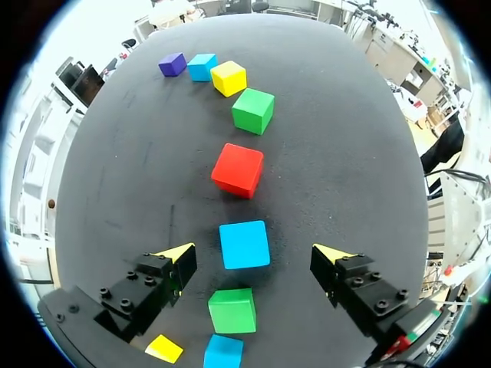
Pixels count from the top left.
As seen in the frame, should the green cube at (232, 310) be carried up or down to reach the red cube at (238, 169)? up
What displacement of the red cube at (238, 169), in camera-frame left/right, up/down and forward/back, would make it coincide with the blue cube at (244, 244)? right: 0.4 cm, down: 4.9 cm, back: 1.3 cm
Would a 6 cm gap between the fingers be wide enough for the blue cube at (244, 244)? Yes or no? yes
